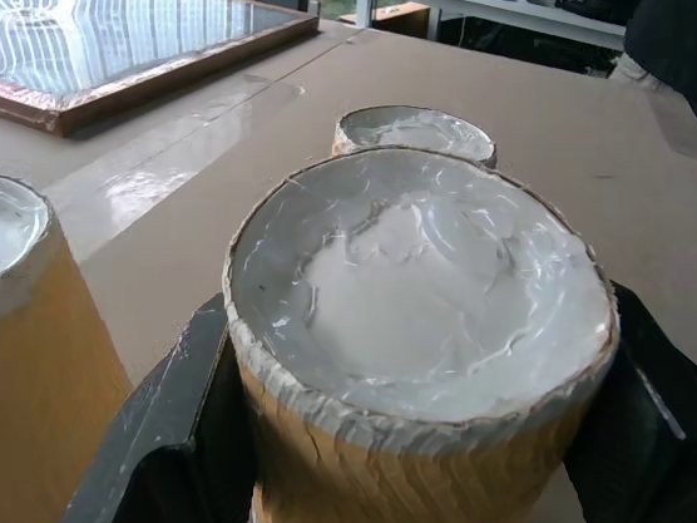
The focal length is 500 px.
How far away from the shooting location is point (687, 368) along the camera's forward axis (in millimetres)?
64

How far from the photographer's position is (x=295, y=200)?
0.08 meters

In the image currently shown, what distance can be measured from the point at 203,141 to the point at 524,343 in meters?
0.31

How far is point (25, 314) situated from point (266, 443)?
6.2 cm

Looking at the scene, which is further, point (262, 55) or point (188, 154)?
point (262, 55)

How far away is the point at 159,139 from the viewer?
0.33 m

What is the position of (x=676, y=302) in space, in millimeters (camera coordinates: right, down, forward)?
(167, 21, 247)

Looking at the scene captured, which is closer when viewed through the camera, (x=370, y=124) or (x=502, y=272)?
(x=502, y=272)

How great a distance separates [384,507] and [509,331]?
2.8 cm

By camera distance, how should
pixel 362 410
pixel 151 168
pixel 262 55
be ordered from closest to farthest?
pixel 362 410, pixel 151 168, pixel 262 55

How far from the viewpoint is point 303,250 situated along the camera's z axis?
75 mm

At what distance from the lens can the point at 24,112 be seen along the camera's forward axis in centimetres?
32.8

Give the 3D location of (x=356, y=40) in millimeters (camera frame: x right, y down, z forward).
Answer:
(10, -269, 601)

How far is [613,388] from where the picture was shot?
0.07m

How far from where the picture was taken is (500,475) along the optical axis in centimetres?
6.1

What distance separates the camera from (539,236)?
0.08m

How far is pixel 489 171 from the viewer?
8.6 centimetres

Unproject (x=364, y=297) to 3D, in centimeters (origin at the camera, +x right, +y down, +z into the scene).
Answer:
(0.2, 0.5, 6.9)

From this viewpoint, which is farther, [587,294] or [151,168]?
[151,168]

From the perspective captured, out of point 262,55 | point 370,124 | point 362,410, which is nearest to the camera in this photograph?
point 362,410

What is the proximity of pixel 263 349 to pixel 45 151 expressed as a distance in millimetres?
313

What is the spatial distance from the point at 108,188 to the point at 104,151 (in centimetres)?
4.9
